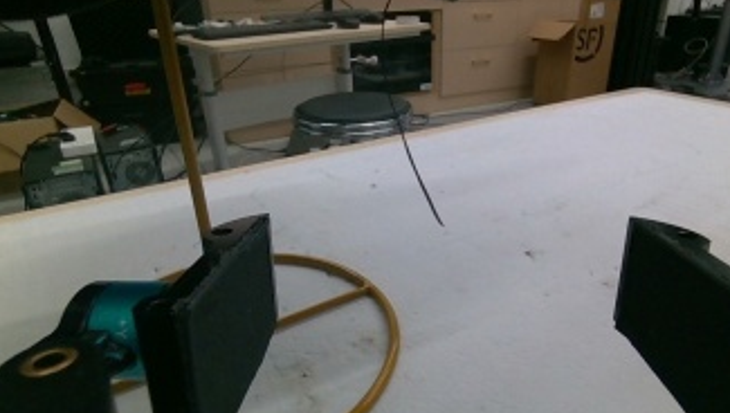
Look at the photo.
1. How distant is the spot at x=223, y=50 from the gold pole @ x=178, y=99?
1.38 m
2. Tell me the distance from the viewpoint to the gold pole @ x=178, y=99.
0.19 m
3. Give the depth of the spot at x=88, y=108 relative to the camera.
2.65 m
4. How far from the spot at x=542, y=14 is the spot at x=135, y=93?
2.33 m
